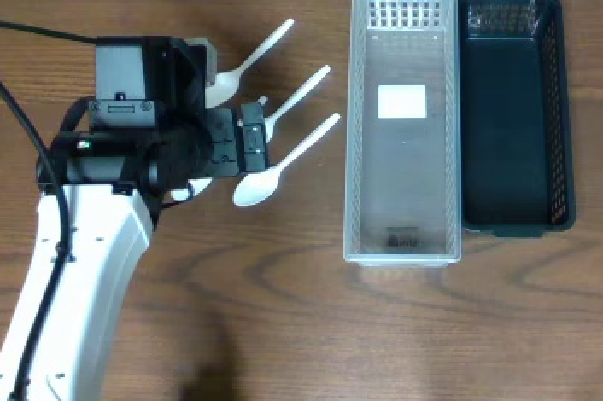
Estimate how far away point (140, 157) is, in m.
0.537
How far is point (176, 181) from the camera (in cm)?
60.0
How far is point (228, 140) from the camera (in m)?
0.713
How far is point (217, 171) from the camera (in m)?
0.718
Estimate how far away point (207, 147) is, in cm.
70.2
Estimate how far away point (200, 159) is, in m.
0.690
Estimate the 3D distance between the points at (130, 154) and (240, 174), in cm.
18.5
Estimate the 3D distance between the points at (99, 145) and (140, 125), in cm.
5.3
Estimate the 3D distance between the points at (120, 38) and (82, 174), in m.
0.119
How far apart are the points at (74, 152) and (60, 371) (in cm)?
16.5
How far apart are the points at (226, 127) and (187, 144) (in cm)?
5.7
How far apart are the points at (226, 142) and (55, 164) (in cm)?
19.6
